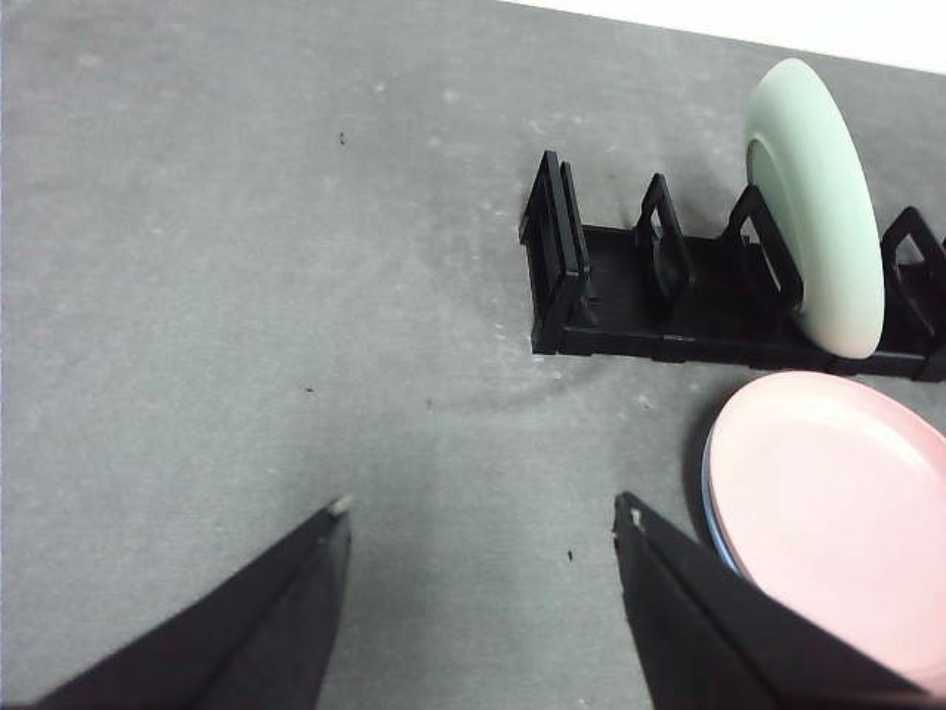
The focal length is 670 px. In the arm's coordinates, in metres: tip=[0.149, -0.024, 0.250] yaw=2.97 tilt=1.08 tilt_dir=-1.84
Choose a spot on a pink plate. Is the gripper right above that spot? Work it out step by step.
Pink plate: pixel (835, 518)
Spot straight below the gripper: below the image
Offset right in the image ≈ 0.260 m
Offset up in the image ≈ 0.140 m
Image right, in the arm's axes = (cos(yaw), sin(yaw)) = (cos(2.97), sin(2.97)) = (-0.985, 0.171)
Image up, in the arm's axes = (-sin(yaw), cos(yaw)) = (-0.171, -0.985)
Move = offset right * image right + offset up * image up = 0.260 * (-0.985, 0.171) + 0.140 * (-0.171, -0.985) = (-0.280, -0.093) m
Target = tip + move = (0.149, -0.024) + (-0.280, -0.093) = (-0.131, -0.117) m
Length of the move = sqrt((-0.280)^2 + (-0.093)^2) = 0.295 m
Lined up (within 0.02 m)? 0.295 >= 0.02, so no
